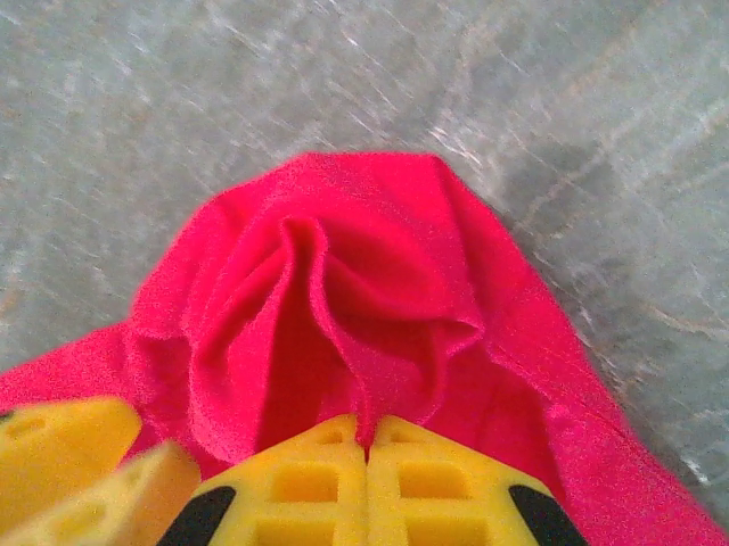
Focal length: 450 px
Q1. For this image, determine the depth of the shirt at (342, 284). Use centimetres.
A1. Maybe 11.3cm.

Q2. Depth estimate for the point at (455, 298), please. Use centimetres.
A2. Depth: 12.4cm.

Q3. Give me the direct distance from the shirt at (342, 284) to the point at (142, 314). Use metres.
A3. Straight line: 0.100m.

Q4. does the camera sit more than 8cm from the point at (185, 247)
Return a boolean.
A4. True

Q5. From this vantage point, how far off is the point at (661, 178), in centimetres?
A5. Somewhere near 12.0cm.

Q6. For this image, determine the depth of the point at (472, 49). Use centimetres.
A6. That's 13.2cm.

